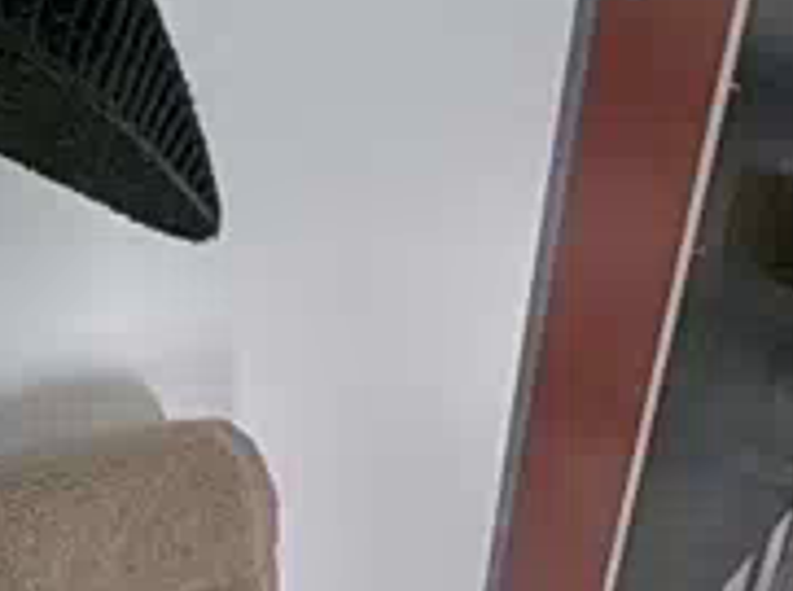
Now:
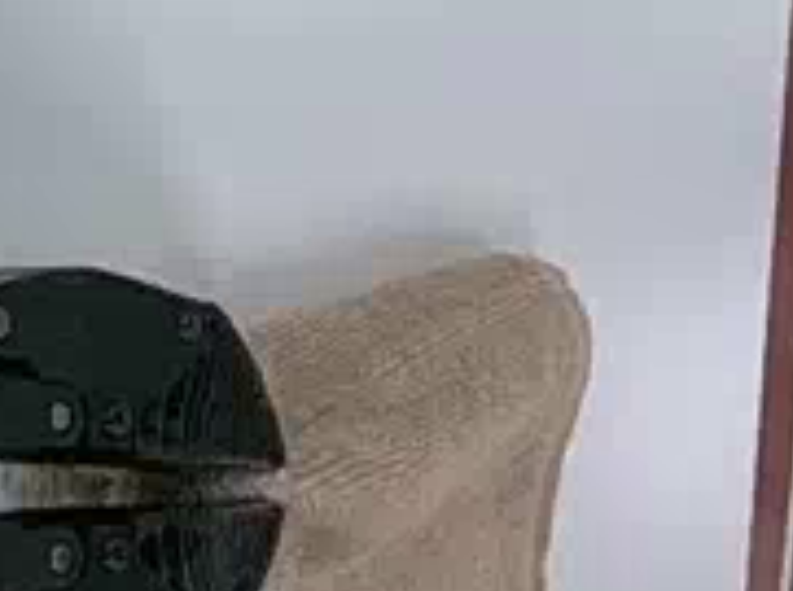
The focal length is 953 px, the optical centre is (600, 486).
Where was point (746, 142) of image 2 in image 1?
[509, 190]
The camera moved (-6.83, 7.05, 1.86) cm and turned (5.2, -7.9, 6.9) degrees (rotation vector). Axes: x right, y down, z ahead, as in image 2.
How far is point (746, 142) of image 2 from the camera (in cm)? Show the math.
Same point in image 1: (509, 190)
Lens distortion: small
With the camera's turn undone = (509, 190) rotated by (-5.2, 7.9, -6.9) degrees = (612, 289)
Shift in y = 289 - 142 = 147 px
Pixels from centre = 289 - 486 = -197 px
Depth = (focal length * move down - pixels from centre * move ahead) / shift = (953 * 7.05 - (-197) * 1.86) / 147 = (6718.65 - (-366.42)) / 147 = 7085.07 / 147 = 48.2 cm
